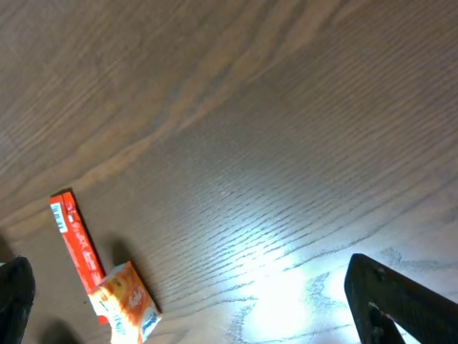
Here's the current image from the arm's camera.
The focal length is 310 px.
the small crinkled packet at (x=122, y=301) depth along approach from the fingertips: 14.5 cm
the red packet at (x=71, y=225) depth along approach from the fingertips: 21.0 cm
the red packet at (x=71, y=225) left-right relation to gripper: left
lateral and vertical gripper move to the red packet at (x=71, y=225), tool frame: left by 12.5 cm, down by 12.3 cm
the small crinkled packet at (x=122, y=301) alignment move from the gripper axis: left by 6.0 cm, down by 16.6 cm
